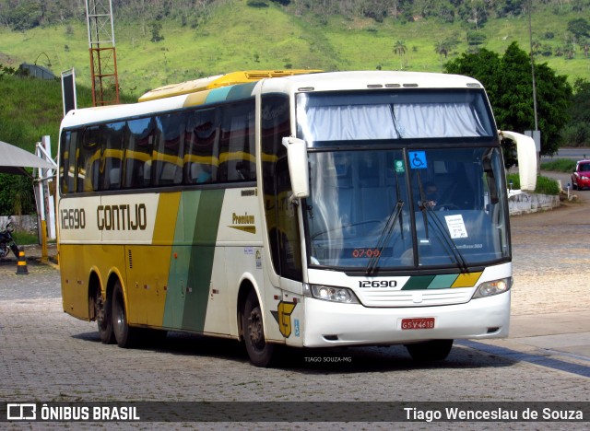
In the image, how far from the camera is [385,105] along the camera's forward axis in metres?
13.3

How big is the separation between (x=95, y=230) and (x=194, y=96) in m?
4.14

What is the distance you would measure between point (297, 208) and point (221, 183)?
80.6 inches

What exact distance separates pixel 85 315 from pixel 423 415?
10789mm

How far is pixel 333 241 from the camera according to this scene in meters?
12.7

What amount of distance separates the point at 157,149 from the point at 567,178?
63.2 m

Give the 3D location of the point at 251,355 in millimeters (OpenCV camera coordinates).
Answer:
(-496, 1582, 14078)

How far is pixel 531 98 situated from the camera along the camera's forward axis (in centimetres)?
7250

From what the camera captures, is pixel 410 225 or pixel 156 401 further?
pixel 410 225

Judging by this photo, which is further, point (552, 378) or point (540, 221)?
point (540, 221)

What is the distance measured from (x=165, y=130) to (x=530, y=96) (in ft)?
192

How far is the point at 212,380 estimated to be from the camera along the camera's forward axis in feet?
41.0

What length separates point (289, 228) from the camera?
513 inches

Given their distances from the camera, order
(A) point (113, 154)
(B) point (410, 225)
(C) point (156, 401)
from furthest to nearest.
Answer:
(A) point (113, 154), (B) point (410, 225), (C) point (156, 401)

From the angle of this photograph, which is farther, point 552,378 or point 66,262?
point 66,262

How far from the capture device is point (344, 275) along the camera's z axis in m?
12.6

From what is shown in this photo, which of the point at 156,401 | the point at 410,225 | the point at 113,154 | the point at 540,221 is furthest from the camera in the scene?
the point at 540,221

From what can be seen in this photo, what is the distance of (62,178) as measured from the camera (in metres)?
20.6

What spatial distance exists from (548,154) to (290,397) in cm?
6960

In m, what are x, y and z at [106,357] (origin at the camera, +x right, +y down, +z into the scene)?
(-2.41, 1.82, 15.91)

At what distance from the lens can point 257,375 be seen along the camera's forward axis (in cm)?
1302

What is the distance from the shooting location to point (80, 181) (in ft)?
64.4

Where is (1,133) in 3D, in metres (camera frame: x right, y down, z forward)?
(-16.49, -4.63, 69.81)
